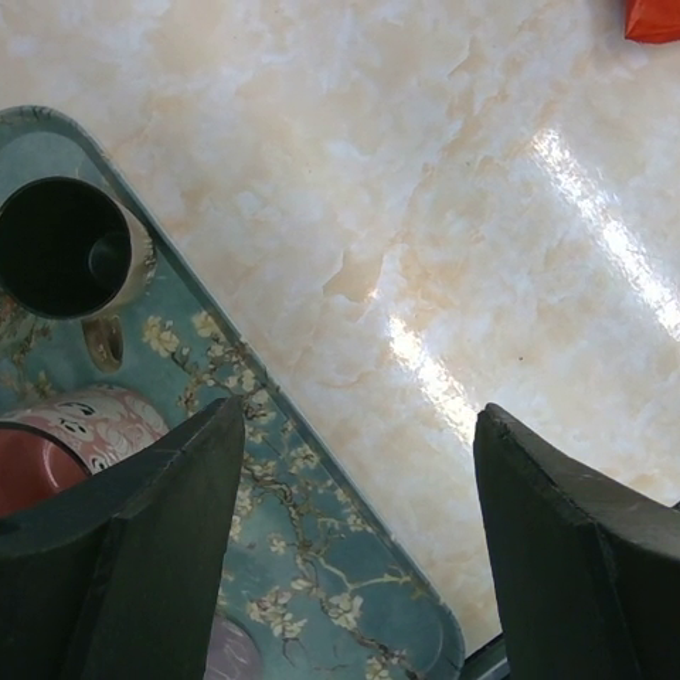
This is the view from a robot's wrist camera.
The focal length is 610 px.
[INFO] the glossy mauve ceramic mug located at <27, 454> side relative to gripper (left/right): left
[INFO] side shift to align with the black cup located at <61, 227> (inches): left 6.1
[INFO] approach-axis distance from the fingertips to the teal floral tray located at <332, 601> (inches): 1.7
[INFO] sideways offset of the orange chip bag located at <658, 29> from fingertips (inches): right 6.8
[INFO] end effector to the orange chip bag located at <658, 29> axial (inches): 10.8
[INFO] the teal floral tray located at <332, 601> lateral offset from jaws (inches): left 0.5
